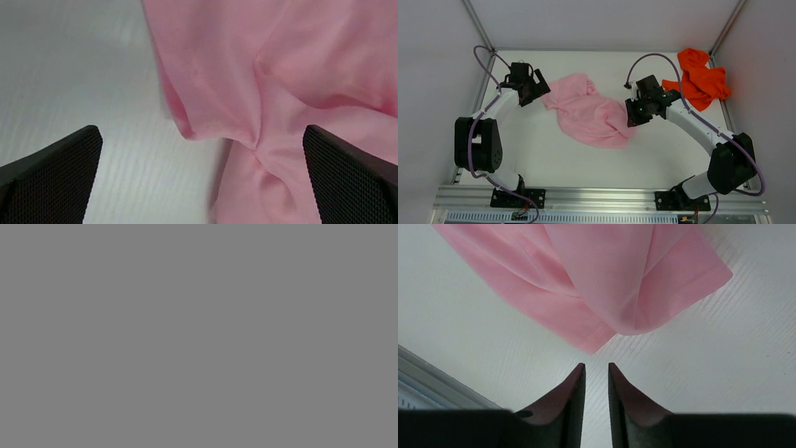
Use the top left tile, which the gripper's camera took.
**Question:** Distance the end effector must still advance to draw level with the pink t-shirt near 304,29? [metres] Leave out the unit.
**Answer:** 0.110

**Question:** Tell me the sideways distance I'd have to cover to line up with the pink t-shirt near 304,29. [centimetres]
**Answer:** right: 7.1

